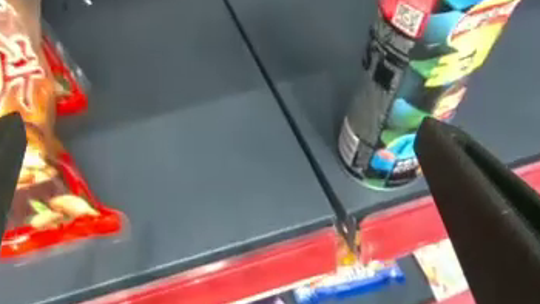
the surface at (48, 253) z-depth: 0.35 metres.
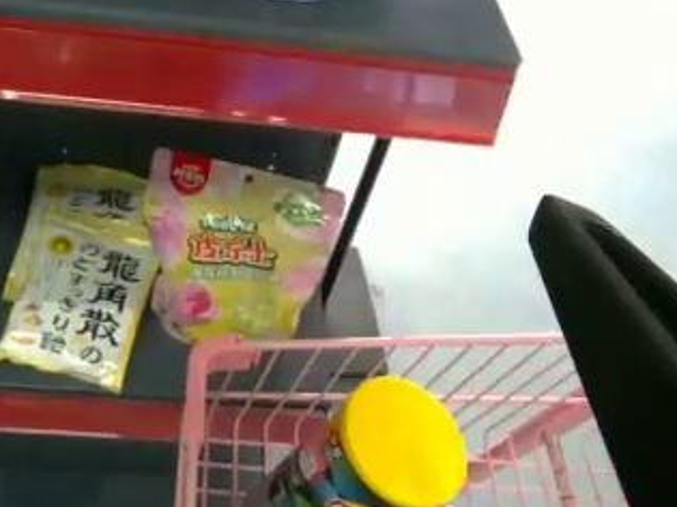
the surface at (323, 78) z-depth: 0.38 metres.
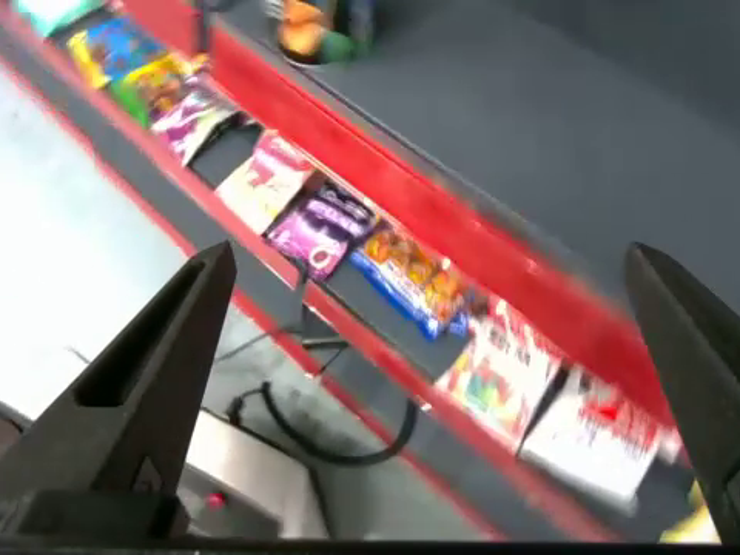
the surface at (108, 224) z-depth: 1.37 metres.
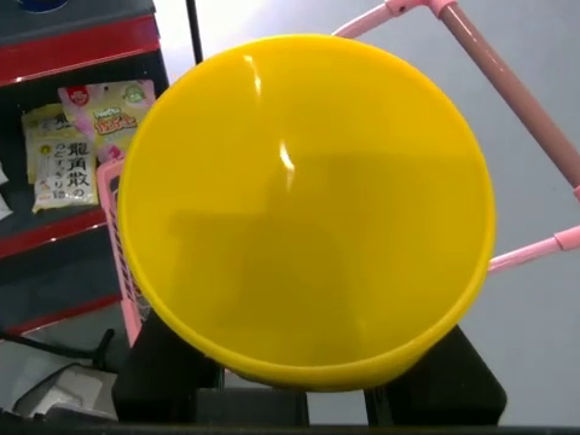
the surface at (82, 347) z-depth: 1.16 metres.
